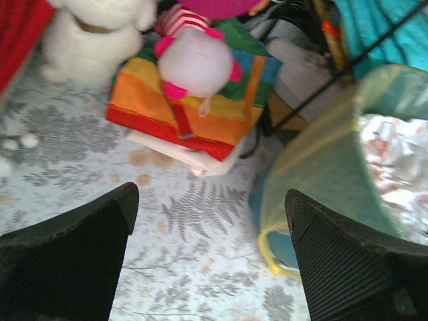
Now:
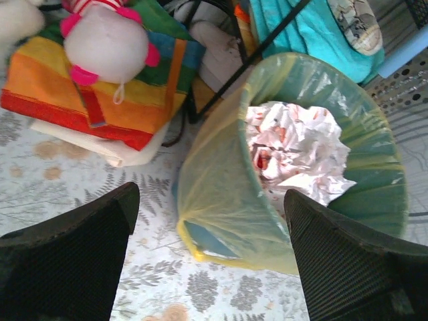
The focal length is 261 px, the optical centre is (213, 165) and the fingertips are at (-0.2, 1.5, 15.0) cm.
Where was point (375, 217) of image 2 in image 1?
out of view
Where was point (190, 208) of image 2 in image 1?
[279, 219]
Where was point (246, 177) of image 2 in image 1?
[364, 189]
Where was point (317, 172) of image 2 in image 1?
[420, 188]
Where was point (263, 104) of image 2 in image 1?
[361, 117]
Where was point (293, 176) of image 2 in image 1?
[390, 191]
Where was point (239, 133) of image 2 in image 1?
[355, 145]
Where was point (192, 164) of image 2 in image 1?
[285, 175]
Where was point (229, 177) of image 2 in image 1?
[339, 189]
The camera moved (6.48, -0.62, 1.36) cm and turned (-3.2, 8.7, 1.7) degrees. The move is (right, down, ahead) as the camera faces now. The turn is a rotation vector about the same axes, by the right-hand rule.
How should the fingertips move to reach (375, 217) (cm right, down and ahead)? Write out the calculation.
Same point in image 1: out of view, so can't triangulate
Depth by eye ≈ 31.7 cm
Right of the camera ≈ 19.9 cm
Down from the camera ≈ 6.5 cm
Offset = (right, down, depth) - fingertips = (19.9, 6.5, 31.7) - (-0.2, 1.5, 15.0) = (20.1, 5.0, 16.7) cm
Between the fingers? no
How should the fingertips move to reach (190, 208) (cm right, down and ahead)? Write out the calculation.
Same point in image 1: (279, 219)
Lens distortion: small
Without the rotation = (279, 219) rotated by (3.2, -8.7, -1.7) degrees = (239, 201)
Parallax in x = 239 - 190 = 49 px
Pixels from centre = 239 - 213 = 26 px
Depth = (focal length × move right - pixels from centre × move ahead) / parallax = (261 × 6.48 - 26 × 1.36) / 49 = (1691.28 - 35.36) / 49 = 1655.92 / 49 = 33.8 cm
Right of the camera = (x - centre x) × depth / focal length = (190 - 213) × 33.8 / 261 = -3.0 cm
Down from the camera = (y - centre y) × depth / focal length = (208 - 165) × 33.8 / 261 = 5.6 cm
Offset = (right, down, depth) - fingertips = (-3.0, 5.6, 33.8) - (-0.2, 1.5, 15.0) = (-2.8, 4.1, 18.8) cm
Between the fingers? no
